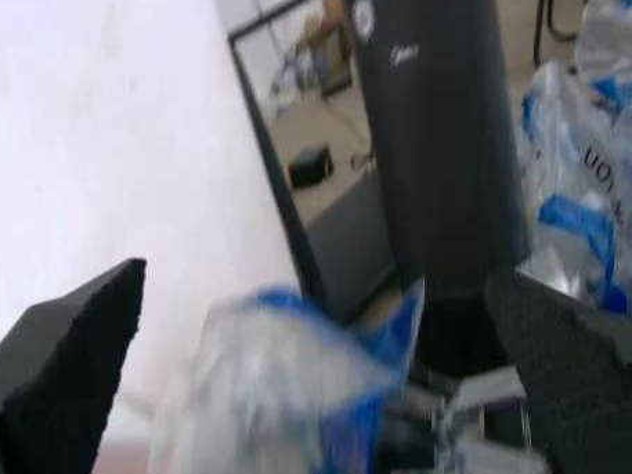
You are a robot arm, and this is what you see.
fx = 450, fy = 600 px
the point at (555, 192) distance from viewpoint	32.1 inches
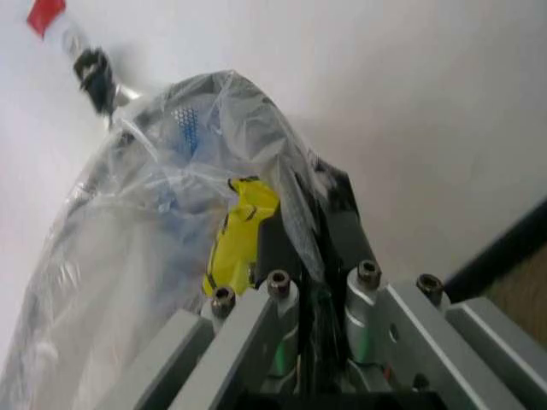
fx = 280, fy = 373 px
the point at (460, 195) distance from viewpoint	16.3 inches
